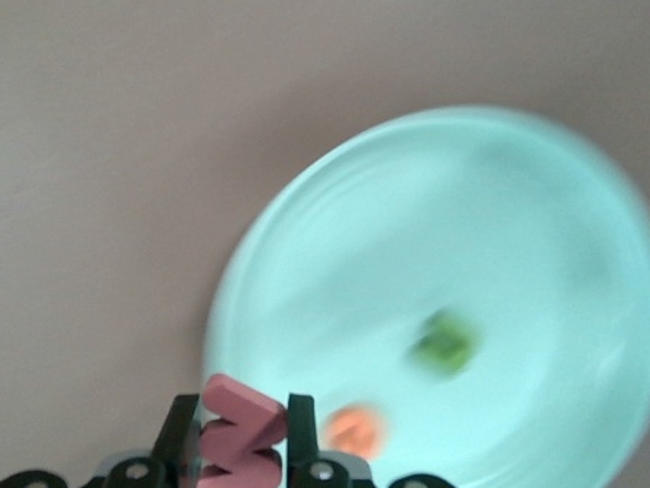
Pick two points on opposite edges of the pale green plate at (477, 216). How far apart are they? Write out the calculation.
True size ≈ 15.5 cm
Opposite edges: (388, 421), (574, 134)
Size in pixels = √((574 − 388)² + (421 − 134)²) = 342 px
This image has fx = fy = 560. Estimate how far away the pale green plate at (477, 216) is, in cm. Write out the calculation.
Distance = focal length × true size ÷ size in pixels = 560 × 15.5 ÷ 342 = 25.4 cm
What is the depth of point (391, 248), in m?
0.242
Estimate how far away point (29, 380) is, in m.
0.235
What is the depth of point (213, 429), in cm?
15.3
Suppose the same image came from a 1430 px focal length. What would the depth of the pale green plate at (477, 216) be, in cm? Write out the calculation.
Distance = focal length × true size ÷ size in pixels = 1430 × 15.5 ÷ 342 = 64.8 cm
